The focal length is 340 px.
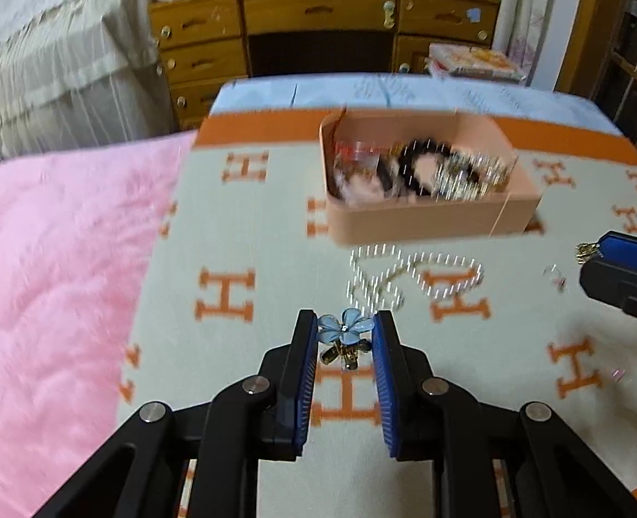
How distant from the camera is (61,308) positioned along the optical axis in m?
0.395

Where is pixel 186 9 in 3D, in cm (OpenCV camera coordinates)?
(-45.1, -80.3, 82.5)

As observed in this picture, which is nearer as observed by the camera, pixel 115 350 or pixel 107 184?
pixel 115 350

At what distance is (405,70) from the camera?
1.000 metres

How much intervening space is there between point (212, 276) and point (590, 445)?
317mm

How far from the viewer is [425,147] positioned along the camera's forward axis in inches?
12.78

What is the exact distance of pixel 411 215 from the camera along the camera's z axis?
241 mm

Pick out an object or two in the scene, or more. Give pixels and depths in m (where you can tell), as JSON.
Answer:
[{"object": "pink quilt", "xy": [21, 281]}, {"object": "blue flower hair clip", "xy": [346, 330], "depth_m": 0.115}, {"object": "wooden desk", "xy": [319, 17], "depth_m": 0.870}, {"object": "pink box", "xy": [451, 215], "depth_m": 0.243}, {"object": "pearl necklace", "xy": [396, 273]}]

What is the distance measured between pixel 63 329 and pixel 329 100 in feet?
1.611

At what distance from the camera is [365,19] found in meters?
0.864

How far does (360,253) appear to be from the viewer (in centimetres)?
26.6

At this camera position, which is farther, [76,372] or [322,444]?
[76,372]

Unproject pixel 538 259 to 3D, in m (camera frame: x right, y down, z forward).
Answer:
(0.189, 0.004, 0.248)

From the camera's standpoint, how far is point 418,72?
999 millimetres

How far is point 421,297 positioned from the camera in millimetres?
239

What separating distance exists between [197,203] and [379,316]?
25.0 cm

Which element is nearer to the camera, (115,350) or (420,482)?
(420,482)

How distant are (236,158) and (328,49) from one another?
98.1 cm
